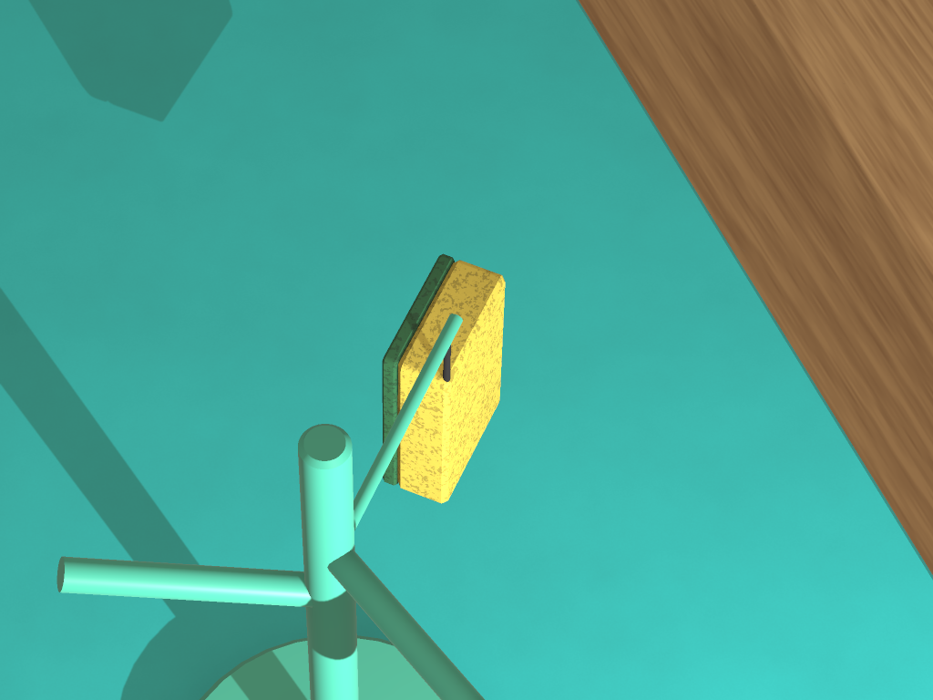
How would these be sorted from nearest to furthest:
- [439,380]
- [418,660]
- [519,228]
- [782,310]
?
[418,660] → [439,380] → [519,228] → [782,310]

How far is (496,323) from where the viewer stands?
4.173 ft

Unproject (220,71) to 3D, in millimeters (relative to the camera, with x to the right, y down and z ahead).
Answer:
(-112, -127, 1514)

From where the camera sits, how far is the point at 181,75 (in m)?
1.51

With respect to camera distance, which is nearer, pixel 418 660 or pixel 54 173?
pixel 418 660

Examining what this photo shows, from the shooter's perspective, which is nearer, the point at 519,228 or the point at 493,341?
the point at 493,341

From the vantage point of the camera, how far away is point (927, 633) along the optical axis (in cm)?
135.3

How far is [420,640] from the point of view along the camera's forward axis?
44.07 inches

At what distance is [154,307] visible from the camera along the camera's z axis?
143.9 cm

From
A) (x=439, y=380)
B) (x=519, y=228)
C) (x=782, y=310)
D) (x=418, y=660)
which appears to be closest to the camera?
(x=418, y=660)

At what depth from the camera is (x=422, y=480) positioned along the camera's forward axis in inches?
50.91

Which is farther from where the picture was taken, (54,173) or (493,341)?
(54,173)

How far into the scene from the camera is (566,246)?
1.46 metres

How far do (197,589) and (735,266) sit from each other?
387mm

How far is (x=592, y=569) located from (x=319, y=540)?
26.0cm

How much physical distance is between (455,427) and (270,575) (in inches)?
5.17

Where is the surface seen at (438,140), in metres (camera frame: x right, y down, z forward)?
(-0.013, -0.094, 1.493)

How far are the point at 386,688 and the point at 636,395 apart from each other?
183 mm

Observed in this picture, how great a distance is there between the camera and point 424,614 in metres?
1.35

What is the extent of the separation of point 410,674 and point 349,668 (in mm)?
117

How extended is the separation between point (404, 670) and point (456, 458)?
0.312ft

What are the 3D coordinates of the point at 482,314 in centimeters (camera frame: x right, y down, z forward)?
(0.6, -1.3, 125.1)

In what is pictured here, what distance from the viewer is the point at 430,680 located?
1113 mm
